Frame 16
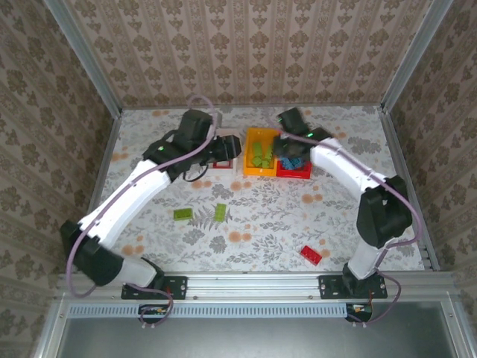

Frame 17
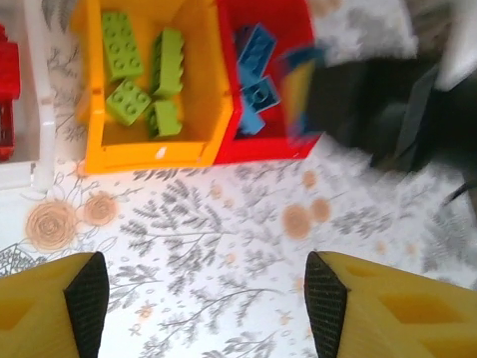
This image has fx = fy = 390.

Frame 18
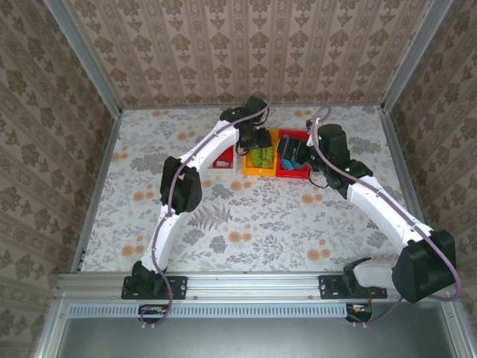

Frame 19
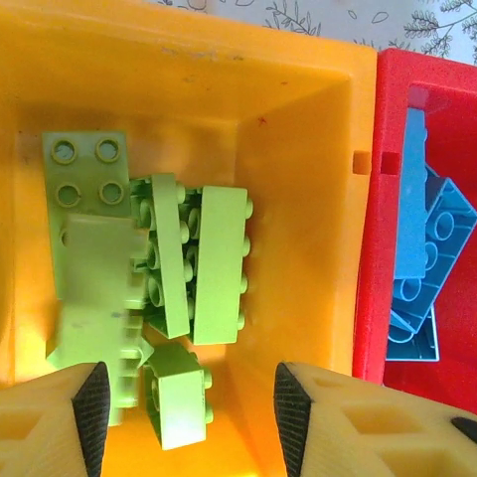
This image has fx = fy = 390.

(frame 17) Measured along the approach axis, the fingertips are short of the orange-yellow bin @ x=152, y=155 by 223 millimeters.
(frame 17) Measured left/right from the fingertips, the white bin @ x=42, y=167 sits 119 millimeters to the left.
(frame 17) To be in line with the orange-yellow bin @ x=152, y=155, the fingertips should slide 44 millimeters to the left.
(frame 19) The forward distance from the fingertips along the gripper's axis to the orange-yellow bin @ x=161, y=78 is 59 millimeters.
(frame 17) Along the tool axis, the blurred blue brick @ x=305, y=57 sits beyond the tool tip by 162 millimeters.
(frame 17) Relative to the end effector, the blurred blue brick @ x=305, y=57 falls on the right.
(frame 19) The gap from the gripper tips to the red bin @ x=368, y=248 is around 70 millimeters.
